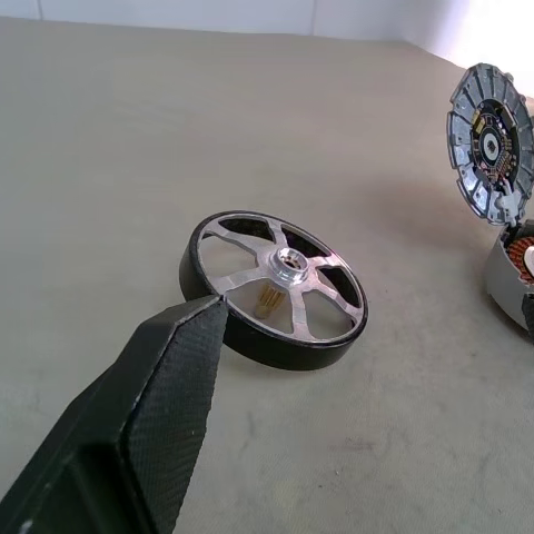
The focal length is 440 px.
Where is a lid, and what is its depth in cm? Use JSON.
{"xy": [491, 136], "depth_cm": 24.7}
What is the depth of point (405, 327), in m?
0.22
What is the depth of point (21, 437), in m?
0.13
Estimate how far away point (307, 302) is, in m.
0.20
